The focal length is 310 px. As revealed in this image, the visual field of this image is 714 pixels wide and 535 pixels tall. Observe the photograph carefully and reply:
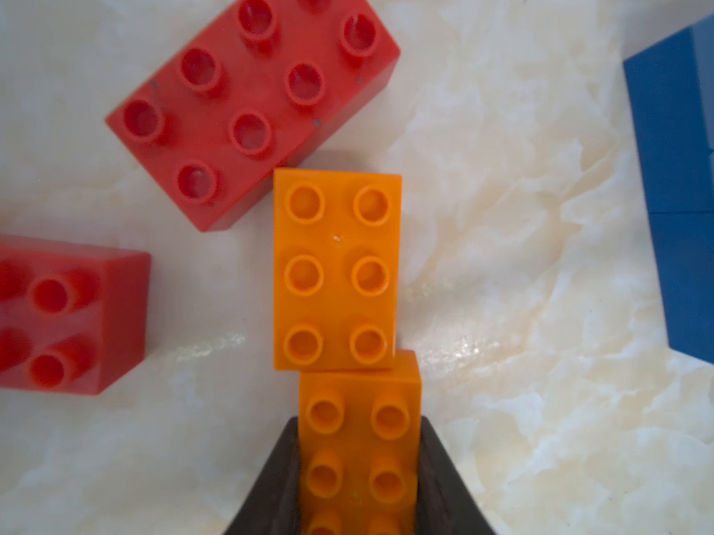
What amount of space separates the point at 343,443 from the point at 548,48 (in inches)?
4.80

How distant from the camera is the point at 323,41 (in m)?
0.070

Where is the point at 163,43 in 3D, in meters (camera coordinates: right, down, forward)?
(-0.053, -0.057, 0.084)

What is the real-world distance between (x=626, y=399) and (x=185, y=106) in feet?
0.534

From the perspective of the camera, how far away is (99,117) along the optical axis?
85 mm

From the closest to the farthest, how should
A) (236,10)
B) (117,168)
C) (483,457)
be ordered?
(236,10)
(117,168)
(483,457)

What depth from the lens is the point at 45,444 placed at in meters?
0.096

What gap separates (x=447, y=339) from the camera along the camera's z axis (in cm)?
10.4

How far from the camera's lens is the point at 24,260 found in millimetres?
72

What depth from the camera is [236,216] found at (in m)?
0.085

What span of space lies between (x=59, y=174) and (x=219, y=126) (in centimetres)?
5.4

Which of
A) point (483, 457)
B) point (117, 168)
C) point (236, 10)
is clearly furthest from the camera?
point (483, 457)

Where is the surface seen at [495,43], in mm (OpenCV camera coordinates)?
(42, -64, 93)

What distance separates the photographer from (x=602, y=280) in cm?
10.7

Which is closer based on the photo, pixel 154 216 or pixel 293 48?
pixel 293 48

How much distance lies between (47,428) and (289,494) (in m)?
0.081

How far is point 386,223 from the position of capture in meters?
0.072

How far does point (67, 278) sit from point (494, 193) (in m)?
0.114

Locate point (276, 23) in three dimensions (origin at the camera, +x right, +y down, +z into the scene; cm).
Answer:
(-1.7, -4.8, 6.5)

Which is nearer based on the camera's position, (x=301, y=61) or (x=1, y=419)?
(x=301, y=61)

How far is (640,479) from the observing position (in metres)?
0.119

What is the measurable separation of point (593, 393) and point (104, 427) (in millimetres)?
162
